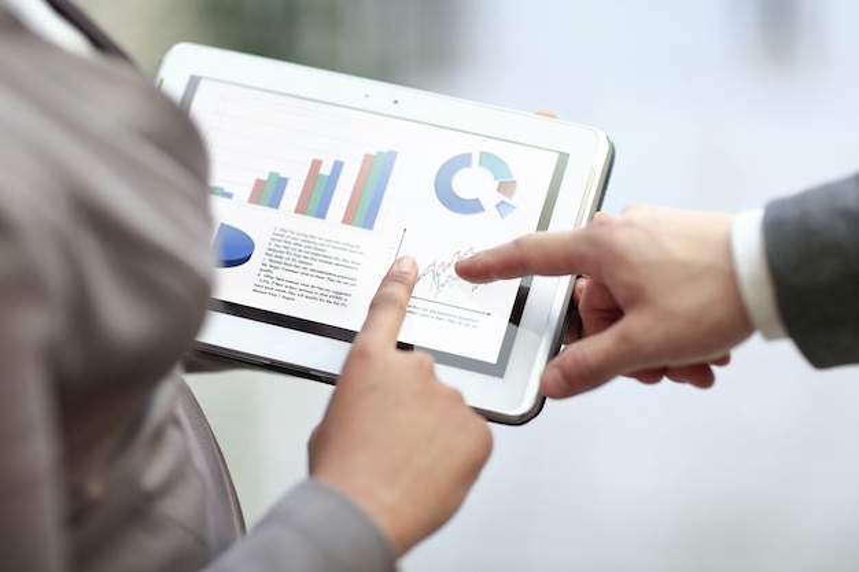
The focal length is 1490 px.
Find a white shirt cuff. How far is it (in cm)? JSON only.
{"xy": [755, 275], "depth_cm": 76.7}
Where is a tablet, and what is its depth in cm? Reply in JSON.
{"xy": [379, 209], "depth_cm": 90.9}
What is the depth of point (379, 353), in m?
0.765
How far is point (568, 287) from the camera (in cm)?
87.4
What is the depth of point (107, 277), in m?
0.585
